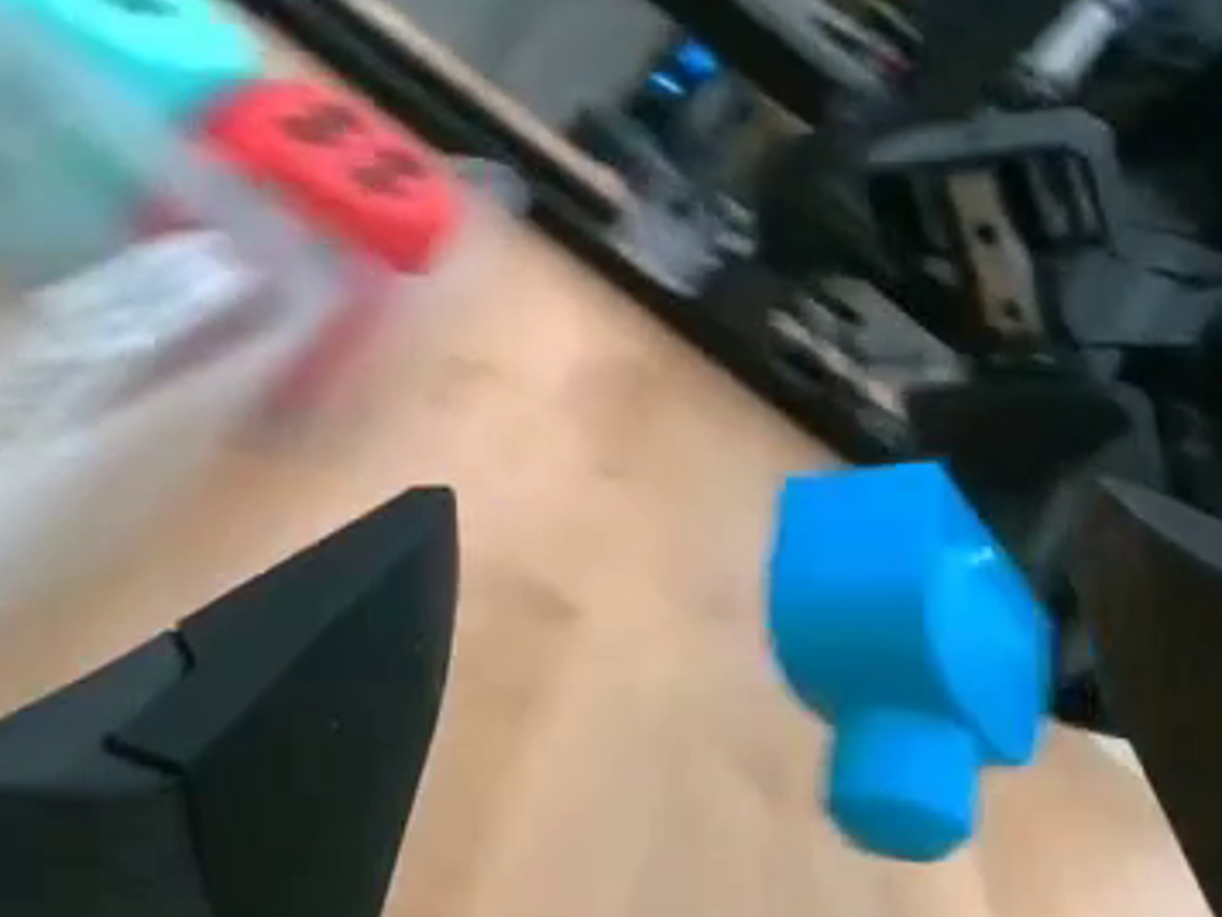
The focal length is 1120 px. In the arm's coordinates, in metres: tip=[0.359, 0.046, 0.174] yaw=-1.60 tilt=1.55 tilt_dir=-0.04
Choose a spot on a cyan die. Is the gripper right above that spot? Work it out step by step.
Cyan die: at (66, 49)
Spot straight below the gripper: below the picture
Offset right in the picture ~ -0.152 m
Offset up in the picture ~ 0.216 m
Picture right, in the arm's axes = (cos(yaw), sin(yaw)) = (cos(-1.60), sin(-1.60)) = (-0.029, -1.000)
Picture up, in the arm's axes = (-sin(yaw), cos(yaw)) = (1.000, -0.029)
Move = offset right * picture right + offset up * picture up = -0.152 * (-0.029, -1.000) + 0.216 * (1.000, -0.029) = (0.220, 0.146) m
Target = tip + move = (0.359, 0.046) + (0.220, 0.146) = (0.579, 0.192) m
Length of the move = sqrt(0.220**2 + 0.146**2) = 0.264 m
Lined up (within 0.02 m)? 0.264 >= 0.02, so no
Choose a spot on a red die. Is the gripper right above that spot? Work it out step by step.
Red die: at (317, 145)
Spot straight below the gripper: below the picture
Offset right in the picture ~ -0.085 m
Offset up in the picture ~ 0.243 m
Picture right, in the arm's axes = (cos(yaw), sin(yaw)) = (cos(-1.60), sin(-1.60)) = (-0.029, -1.000)
Picture up, in the arm's axes = (-sin(yaw), cos(yaw)) = (1.000, -0.029)
Move = offset right * picture right + offset up * picture up = -0.085 * (-0.029, -1.000) + 0.243 * (1.000, -0.029) = (0.245, 0.078) m
Target = tip + move = (0.359, 0.046) + (0.245, 0.078) = (0.604, 0.124) m
Length of the move = sqrt(0.245**2 + 0.078**2) = 0.257 m
Lined up (within 0.02 m)? 0.257 >= 0.02, so no
